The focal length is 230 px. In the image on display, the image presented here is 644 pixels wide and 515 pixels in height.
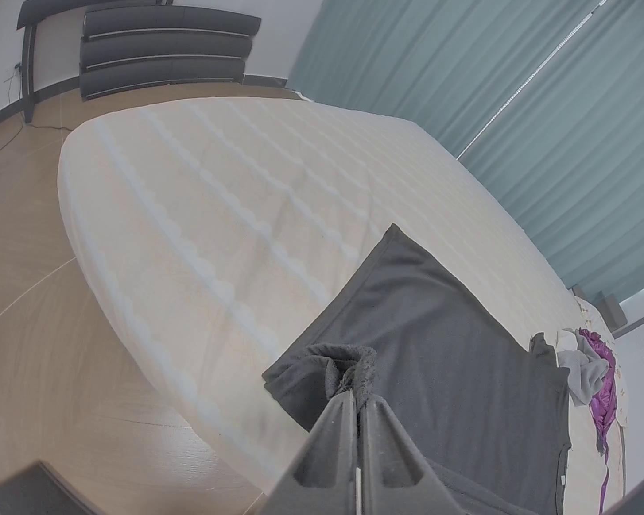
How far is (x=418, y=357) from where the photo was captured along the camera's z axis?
0.751ft

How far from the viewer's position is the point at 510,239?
74.5 cm

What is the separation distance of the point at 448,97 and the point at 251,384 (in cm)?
182.5

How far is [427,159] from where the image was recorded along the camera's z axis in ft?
2.602

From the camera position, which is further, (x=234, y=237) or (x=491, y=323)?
(x=491, y=323)

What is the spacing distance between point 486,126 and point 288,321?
5.589 ft

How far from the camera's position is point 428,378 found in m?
0.216

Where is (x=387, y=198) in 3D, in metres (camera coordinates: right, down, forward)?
(0.126, -0.118, 0.436)

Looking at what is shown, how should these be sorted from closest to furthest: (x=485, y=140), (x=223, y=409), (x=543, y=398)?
(x=223, y=409), (x=543, y=398), (x=485, y=140)

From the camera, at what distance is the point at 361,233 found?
0.332 metres

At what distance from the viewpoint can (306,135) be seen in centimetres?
46.0

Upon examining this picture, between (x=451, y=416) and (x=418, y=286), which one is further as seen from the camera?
(x=418, y=286)

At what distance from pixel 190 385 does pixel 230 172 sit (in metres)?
0.256

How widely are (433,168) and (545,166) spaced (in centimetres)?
104.6

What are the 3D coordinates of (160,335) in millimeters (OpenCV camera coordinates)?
(-134, 60, 164)

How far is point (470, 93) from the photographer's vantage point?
113.4cm

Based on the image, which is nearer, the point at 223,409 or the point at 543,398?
the point at 223,409

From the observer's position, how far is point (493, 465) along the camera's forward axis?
162 mm

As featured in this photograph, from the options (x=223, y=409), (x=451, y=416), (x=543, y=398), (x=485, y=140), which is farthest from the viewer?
(x=485, y=140)

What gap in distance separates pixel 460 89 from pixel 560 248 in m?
1.306

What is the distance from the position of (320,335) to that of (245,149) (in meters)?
0.302

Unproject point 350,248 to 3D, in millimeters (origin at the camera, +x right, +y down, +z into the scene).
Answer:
(37, -12, 305)

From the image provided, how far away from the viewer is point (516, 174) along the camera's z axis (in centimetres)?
114.3
